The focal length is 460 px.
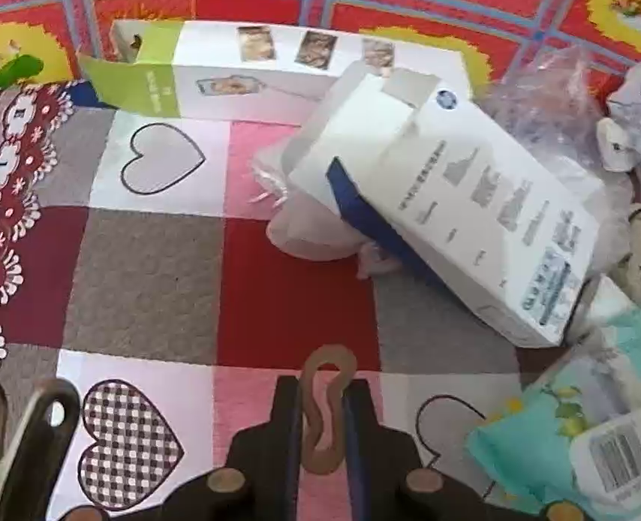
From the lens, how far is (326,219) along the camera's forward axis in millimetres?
211

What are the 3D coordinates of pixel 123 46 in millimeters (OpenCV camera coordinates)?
(-114, -125, 230)

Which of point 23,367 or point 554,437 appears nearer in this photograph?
point 554,437

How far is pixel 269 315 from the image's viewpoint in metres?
0.207

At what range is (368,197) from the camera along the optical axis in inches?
7.25

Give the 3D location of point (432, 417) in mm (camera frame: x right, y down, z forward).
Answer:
(50, 70, 194)

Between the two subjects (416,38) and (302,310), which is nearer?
(302,310)

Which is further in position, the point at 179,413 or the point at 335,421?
the point at 179,413

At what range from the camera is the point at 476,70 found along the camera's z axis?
0.281 metres

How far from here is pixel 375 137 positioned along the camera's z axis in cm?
19.3

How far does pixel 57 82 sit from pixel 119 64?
0.081m

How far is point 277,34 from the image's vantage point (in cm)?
23.0

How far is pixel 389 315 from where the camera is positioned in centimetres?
21.6

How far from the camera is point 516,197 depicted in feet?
0.649

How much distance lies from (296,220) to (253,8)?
0.136 metres

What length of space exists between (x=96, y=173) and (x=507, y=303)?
22.0cm

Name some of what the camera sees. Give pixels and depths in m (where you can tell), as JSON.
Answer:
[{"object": "checked heart-pattern cloth", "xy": [154, 277], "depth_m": 0.207}, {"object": "brown rubber band", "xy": [329, 407]}]

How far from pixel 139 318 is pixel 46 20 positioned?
0.653ft
